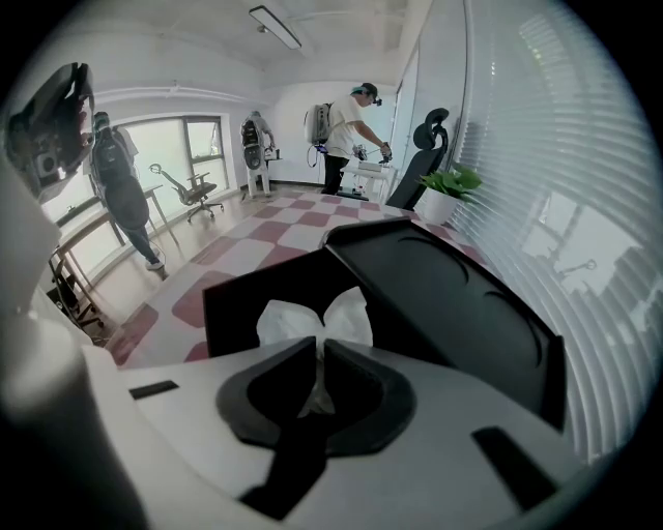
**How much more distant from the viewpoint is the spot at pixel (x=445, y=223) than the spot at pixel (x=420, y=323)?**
approx. 38.5 cm

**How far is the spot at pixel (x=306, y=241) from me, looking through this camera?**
approx. 28.7 cm

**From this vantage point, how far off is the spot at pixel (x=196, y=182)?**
approx. 212.5 cm

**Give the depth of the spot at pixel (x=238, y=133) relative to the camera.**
approx. 266.8 cm

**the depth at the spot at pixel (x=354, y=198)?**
approx. 112.8 cm

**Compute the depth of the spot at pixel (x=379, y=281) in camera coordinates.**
approx. 11.4 cm

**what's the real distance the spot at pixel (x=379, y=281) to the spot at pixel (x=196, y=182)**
approx. 338.2 cm

